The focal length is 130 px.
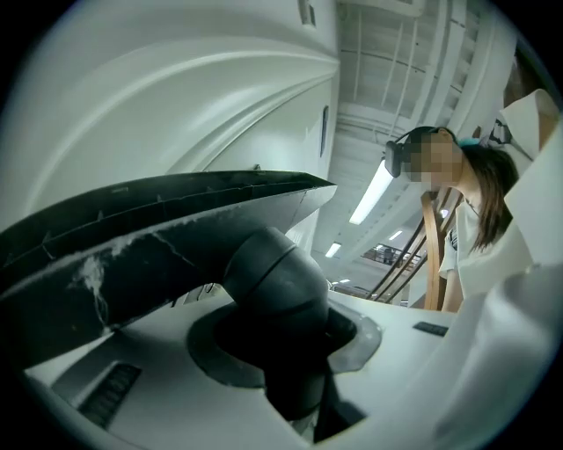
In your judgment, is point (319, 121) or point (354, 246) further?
point (354, 246)

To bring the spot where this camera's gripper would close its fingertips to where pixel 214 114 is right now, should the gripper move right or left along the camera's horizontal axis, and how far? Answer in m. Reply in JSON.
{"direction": "left", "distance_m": 0.072}

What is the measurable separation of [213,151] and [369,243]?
10.596 feet

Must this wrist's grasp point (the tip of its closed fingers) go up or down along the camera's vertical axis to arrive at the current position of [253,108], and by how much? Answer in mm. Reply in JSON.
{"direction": "up", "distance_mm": 209}

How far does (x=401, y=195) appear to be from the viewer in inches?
59.02

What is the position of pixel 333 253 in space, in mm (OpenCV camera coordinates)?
(1509, 859, 3662)

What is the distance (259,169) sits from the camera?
0.695 ft

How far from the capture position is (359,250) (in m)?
3.109

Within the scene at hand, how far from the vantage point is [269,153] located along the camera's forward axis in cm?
23.0

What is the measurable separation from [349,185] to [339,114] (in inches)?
44.95

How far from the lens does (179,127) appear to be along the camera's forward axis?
0.241 feet

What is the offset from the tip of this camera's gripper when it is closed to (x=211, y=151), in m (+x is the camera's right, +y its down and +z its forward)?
(-0.081, -0.129, 0.010)

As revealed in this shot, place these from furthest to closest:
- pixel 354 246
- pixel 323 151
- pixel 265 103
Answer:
1. pixel 354 246
2. pixel 323 151
3. pixel 265 103

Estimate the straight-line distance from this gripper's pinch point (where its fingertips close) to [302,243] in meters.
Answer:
0.948

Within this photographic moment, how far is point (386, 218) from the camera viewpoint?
1892mm

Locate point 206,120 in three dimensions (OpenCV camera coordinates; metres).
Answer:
(-0.069, -0.095, 0.094)

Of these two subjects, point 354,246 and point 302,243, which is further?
point 354,246

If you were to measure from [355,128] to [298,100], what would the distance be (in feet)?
4.205

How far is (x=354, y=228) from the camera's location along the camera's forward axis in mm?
2712

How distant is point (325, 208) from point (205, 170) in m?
2.631

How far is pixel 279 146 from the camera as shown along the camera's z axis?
254mm

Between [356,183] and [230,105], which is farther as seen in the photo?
[356,183]

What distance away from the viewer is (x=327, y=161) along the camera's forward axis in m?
1.080

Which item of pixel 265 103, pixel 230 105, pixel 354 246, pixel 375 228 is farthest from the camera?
pixel 354 246

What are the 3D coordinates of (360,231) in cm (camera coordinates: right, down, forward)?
(173.2, 16.8, 269.0)

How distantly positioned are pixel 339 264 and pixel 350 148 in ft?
12.732

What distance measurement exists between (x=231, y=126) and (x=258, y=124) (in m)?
0.060
